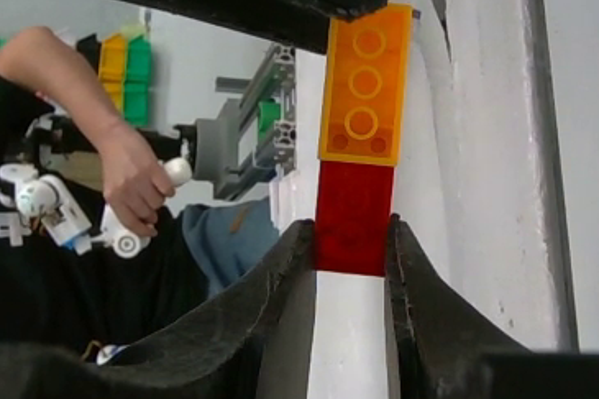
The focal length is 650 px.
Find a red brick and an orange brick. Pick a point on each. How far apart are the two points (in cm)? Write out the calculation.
Red brick: at (355, 215), depth ≈ 13.5 cm
Orange brick: at (363, 84), depth ≈ 12.7 cm
Offset in the image plane ≈ 2.7 cm
Depth offset = 13.5 - 12.7 = 0.8 cm
Total distance = √(offset in the image plane² + depth offset²) = √(2.7² + 0.8²) = 2.8 cm
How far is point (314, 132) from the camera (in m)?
0.77
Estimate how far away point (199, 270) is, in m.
1.00
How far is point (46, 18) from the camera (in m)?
2.47
